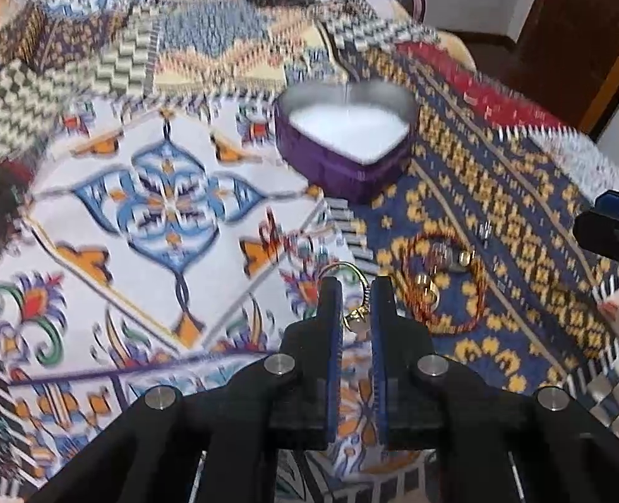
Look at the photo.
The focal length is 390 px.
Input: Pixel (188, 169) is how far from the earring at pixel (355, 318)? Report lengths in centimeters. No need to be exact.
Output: 14 cm
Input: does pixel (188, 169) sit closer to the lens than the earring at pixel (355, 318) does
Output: nope
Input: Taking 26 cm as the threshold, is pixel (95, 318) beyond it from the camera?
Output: nope
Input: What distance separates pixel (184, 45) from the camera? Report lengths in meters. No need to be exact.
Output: 0.31 m
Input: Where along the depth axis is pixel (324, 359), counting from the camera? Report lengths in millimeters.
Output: 88 mm
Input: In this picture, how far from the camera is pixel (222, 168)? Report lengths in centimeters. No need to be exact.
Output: 25 cm
